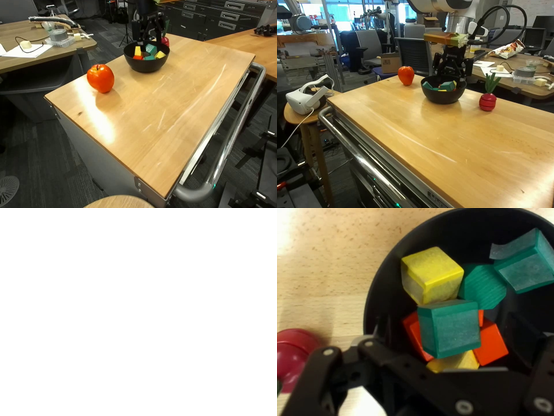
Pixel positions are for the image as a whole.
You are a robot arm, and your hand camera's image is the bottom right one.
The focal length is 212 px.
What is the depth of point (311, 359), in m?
0.097
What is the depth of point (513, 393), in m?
0.080
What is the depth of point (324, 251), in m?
0.201
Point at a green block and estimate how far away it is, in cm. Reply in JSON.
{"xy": [457, 332], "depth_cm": 15.7}
